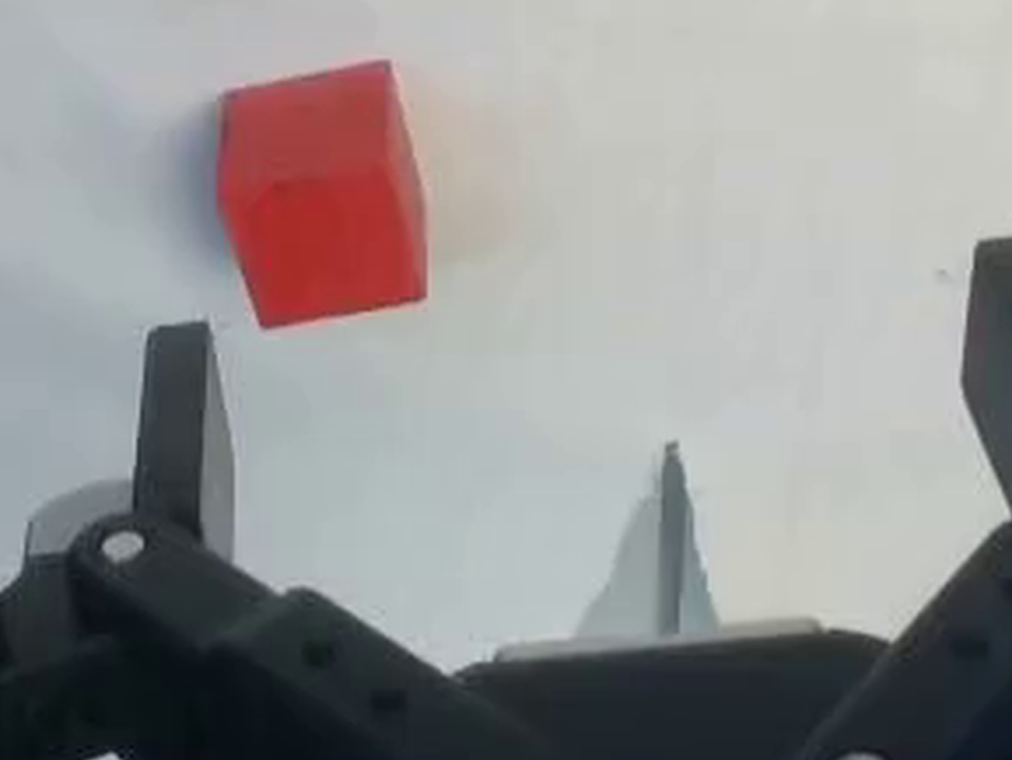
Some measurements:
Prompt: What's the grasp width for the cube at [323, 197] (inches)?
Response: 2.3 inches.

Prompt: Can you tell how far the cube at [323, 197] is from the camera (inches)?
Response: 22.6 inches.

